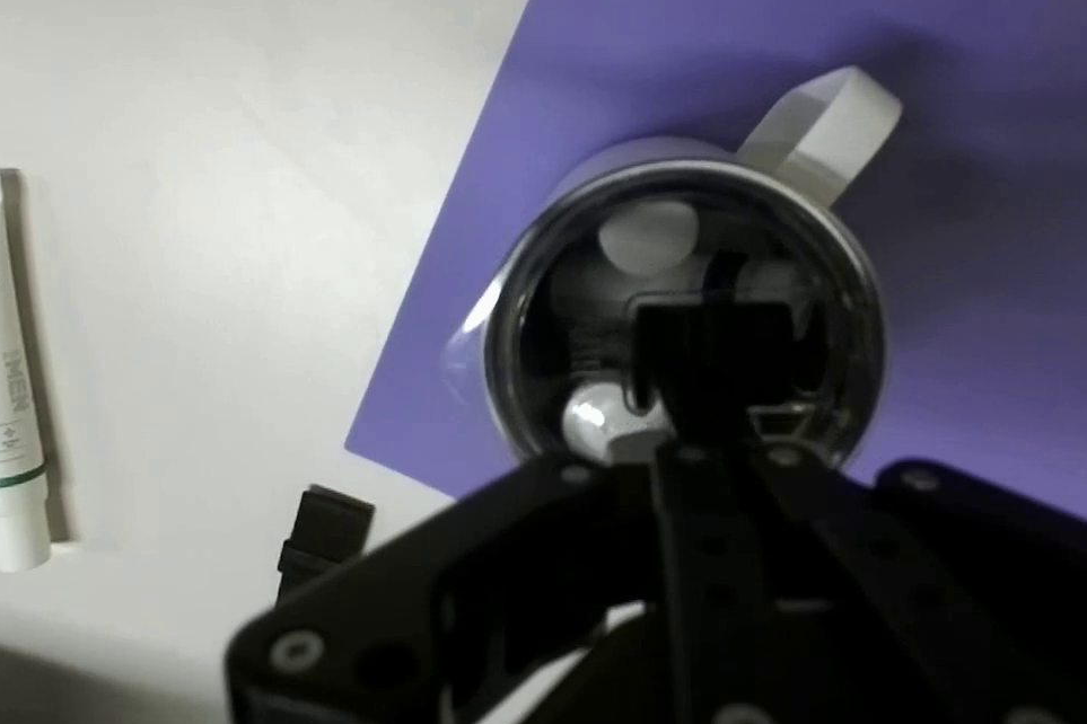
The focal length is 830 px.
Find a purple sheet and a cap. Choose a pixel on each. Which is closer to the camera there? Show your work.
Purple sheet: pixel (1048, 209), depth ≈ 25.6 cm
Cap: pixel (19, 533), depth ≈ 30.3 cm
Comparison: 25.6 < 30.3
Answer: purple sheet
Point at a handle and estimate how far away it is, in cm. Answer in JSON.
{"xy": [816, 139], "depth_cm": 17.6}
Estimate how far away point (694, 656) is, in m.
0.08
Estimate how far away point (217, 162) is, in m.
0.28
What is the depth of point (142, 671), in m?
0.34
